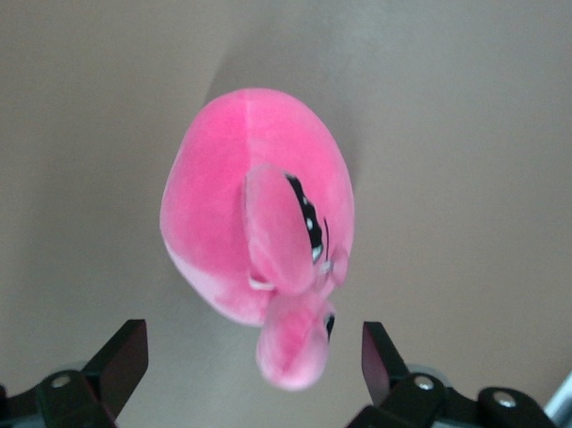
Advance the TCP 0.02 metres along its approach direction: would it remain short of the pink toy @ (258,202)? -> Yes
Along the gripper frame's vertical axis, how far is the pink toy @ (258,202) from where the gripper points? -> Up: 0.061 metres
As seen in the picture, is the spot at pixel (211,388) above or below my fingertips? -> Below
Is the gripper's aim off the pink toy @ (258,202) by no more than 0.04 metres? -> No
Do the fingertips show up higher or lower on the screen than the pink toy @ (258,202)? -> Lower
